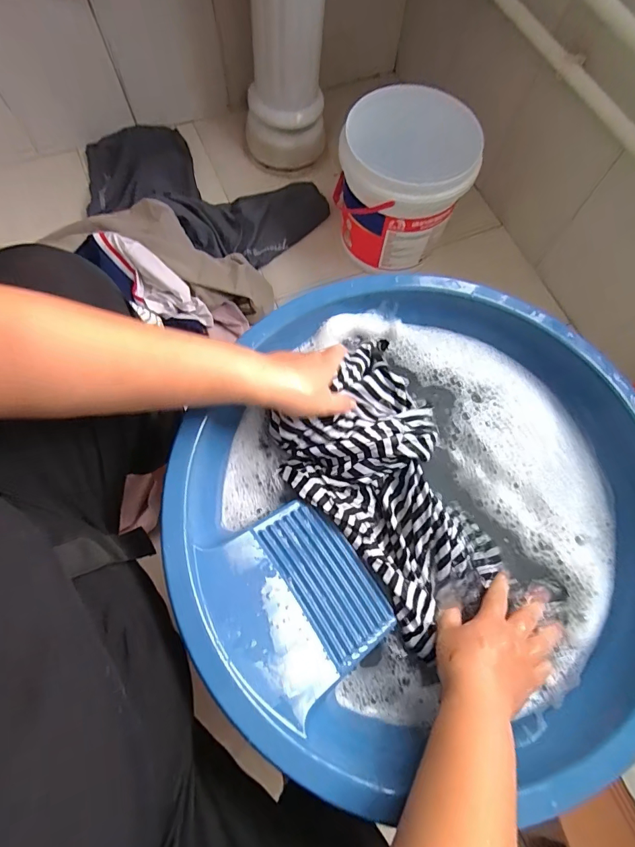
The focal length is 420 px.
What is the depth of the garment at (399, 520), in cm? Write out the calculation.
Opposite edges: (268, 413), (434, 644)
Physical size ≈ 29.6 cm
Size in pixels = √((434 - 268)² + (644 - 413)²) = 284 px
Depth = focal length × physical size / size in pixels = 420 × 29.6 / 284 = 43.8 cm
